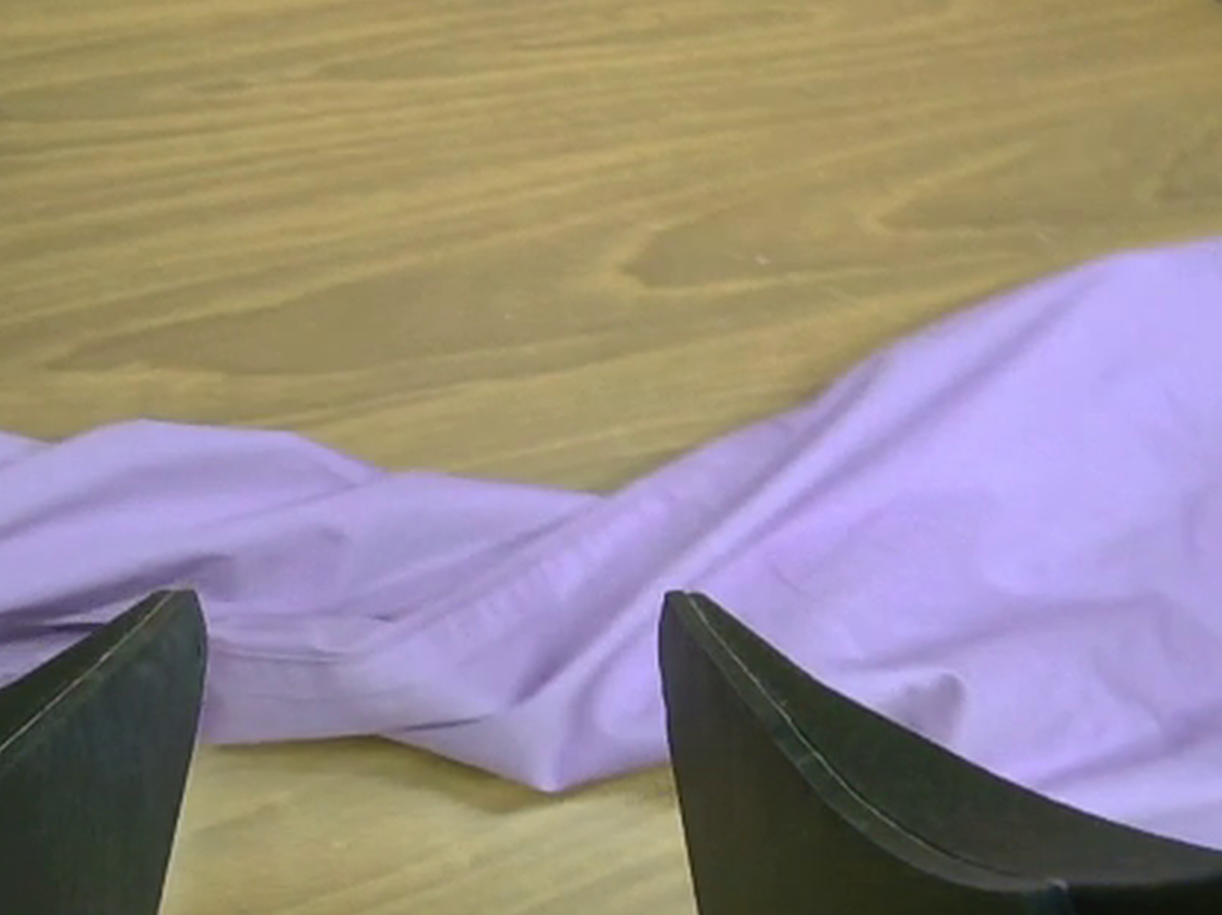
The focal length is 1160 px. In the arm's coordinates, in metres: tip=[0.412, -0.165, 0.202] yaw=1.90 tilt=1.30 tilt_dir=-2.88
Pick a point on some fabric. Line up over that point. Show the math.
Fabric: pixel (1090, 532)
Where the gripper would land: (311, 810)
Error right in the picture ≈ 0.251 m
Error up in the picture ≈ 0.092 m
Picture right, in the arm's axes = (cos(yaw), sin(yaw)) = (cos(1.90), sin(1.90)) = (-0.323, 0.946)
Picture up, in the arm's axes = (-sin(yaw), cos(yaw)) = (-0.946, -0.323)
Move = error right * picture right + error up * picture up = 0.251 * (-0.323, 0.946) + 0.092 * (-0.946, -0.323) = (-0.168, 0.208) m
Target = tip + move = (0.412, -0.165) + (-0.168, 0.208) = (0.244, 0.043) m
Distance to move = sqrt((-0.168)^2 + 0.208^2) = 0.267 m
Lined up before moving (within 0.02 m)? 0.267 >= 0.02, so no
